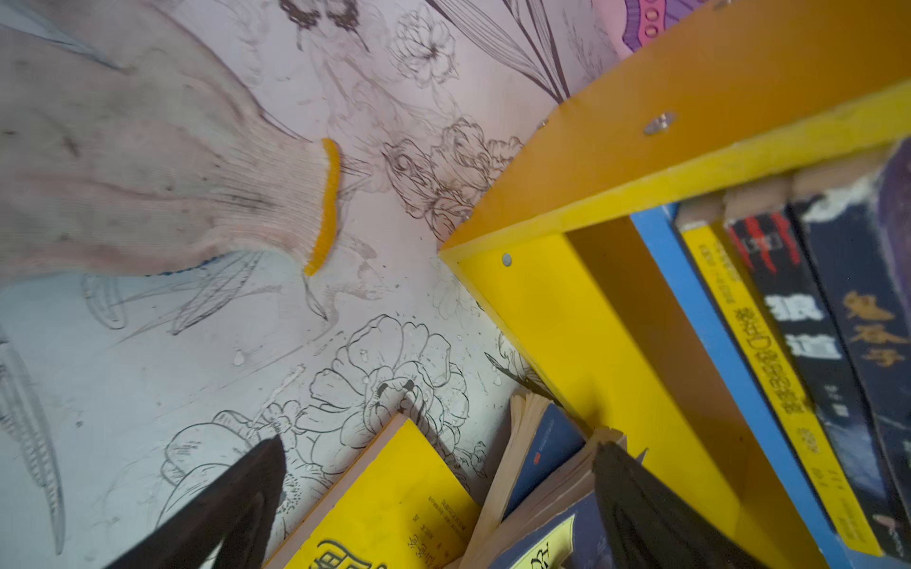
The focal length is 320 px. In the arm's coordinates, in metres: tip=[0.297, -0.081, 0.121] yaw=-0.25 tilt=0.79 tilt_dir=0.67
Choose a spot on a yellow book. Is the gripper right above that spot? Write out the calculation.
Yellow book: pixel (396, 514)
Where the gripper would land: (341, 392)
Offset right in the picture ≈ 0.030 m
Offset up in the picture ≈ -0.064 m
Picture right, in the arm's axes = (cos(yaw), sin(yaw)) = (cos(-0.25), sin(-0.25)) = (0.969, -0.247)
Picture up, in the arm's axes = (-sin(yaw), cos(yaw)) = (0.247, 0.969)
Move = offset right * picture right + offset up * picture up = 0.030 * (0.969, -0.247) + (-0.064) * (0.247, 0.969) = (0.013, -0.069) m
Target = tip + move = (0.297, -0.081) + (0.013, -0.069) = (0.310, -0.150) m
Length of the move = sqrt(0.013^2 + (-0.069)^2) = 0.070 m
Lined up (within 0.02 m)? 0.070 >= 0.02, so no
